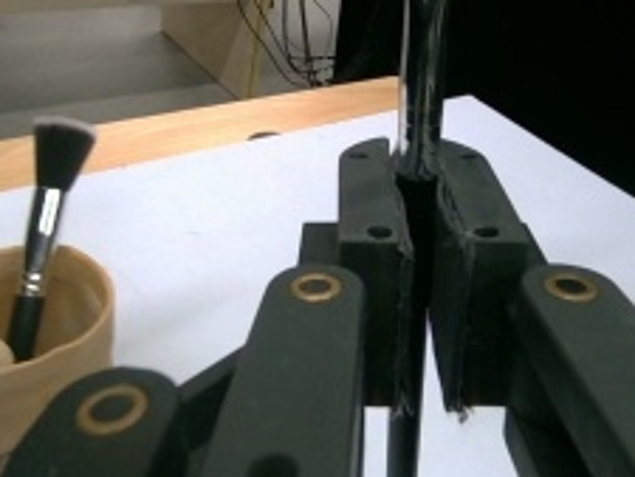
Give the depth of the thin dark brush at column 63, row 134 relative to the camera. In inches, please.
about 10.2 inches
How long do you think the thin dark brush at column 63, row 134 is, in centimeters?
about 3.0 centimeters
